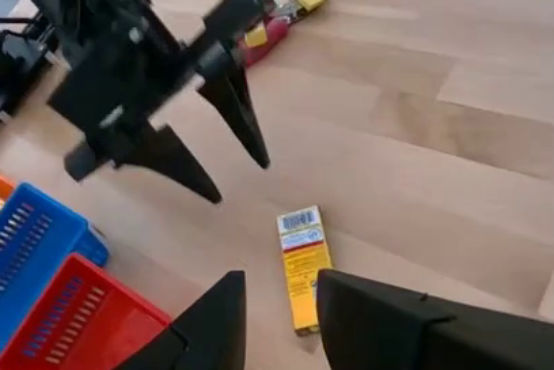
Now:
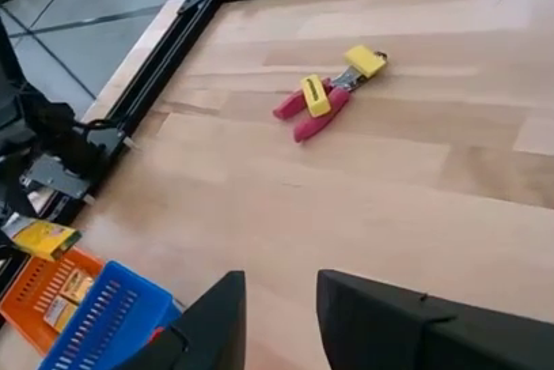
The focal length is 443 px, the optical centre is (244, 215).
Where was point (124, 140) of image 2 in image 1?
[46, 55]
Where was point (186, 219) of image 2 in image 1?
hidden
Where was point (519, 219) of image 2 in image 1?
[434, 166]
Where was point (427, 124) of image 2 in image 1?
[361, 65]
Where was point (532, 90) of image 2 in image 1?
[464, 41]
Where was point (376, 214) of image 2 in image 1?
[303, 152]
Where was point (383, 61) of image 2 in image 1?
out of view
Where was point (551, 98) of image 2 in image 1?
[479, 51]
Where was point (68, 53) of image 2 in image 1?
out of view
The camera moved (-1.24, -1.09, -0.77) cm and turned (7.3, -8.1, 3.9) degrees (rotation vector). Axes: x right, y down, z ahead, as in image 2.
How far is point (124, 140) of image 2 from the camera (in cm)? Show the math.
Match in image 1: (46, 55)
Lens distortion: small
Corrected for the turn = (46, 55) rotated by (-7.3, 8.1, -3.9) degrees = (115, 133)
Shift in x = 115 − 124 = -9 px, too small to triangulate
Depth by eye ≈ 67.2 cm
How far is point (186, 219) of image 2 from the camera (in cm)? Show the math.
Match in image 1: hidden, so can't triangulate
Depth by eye ≈ 52.9 cm
